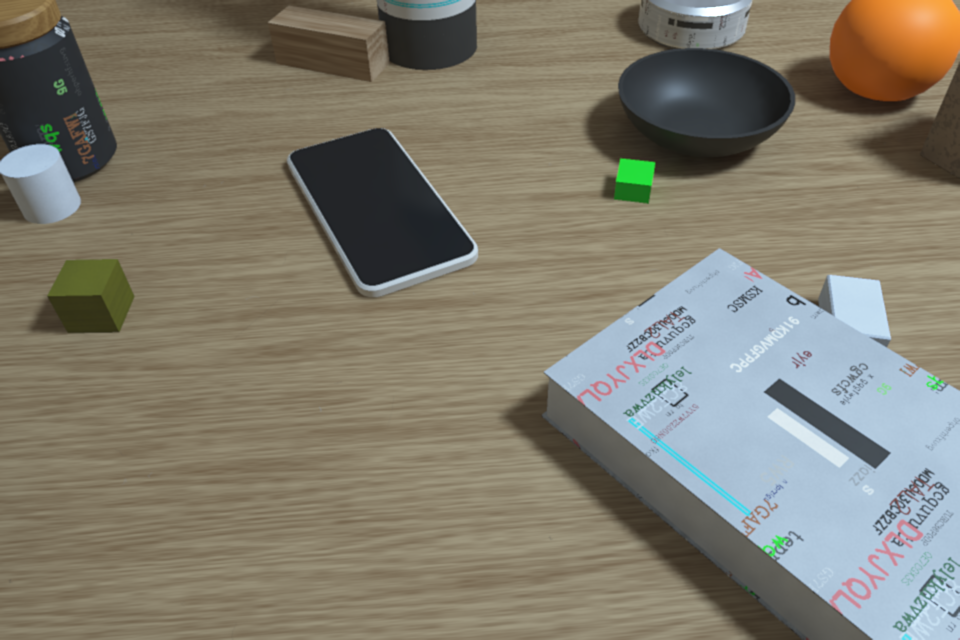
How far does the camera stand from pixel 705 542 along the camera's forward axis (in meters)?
0.334

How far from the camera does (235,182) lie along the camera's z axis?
1.729ft

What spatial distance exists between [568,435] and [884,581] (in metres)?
0.142

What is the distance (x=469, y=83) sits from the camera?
1.995 feet

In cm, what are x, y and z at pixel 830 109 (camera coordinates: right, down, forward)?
(24.7, -14.8, 57.2)

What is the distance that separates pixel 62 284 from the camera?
0.421 metres

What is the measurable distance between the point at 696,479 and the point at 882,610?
0.078m

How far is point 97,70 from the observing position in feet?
2.082

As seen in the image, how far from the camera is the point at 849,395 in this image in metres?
0.353

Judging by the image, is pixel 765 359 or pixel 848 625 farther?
pixel 765 359

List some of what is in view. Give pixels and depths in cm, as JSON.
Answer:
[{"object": "phone", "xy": [380, 212], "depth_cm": 48.8}, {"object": "block", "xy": [329, 43], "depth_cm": 60.3}]

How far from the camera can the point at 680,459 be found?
33.1 cm

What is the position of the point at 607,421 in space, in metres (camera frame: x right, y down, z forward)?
(0.054, 0.043, 0.346)

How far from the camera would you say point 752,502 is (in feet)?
1.039

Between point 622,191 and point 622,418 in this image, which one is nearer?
point 622,418

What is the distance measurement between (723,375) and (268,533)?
0.210 m

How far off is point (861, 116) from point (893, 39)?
5.6 centimetres

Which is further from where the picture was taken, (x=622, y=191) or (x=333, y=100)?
(x=333, y=100)
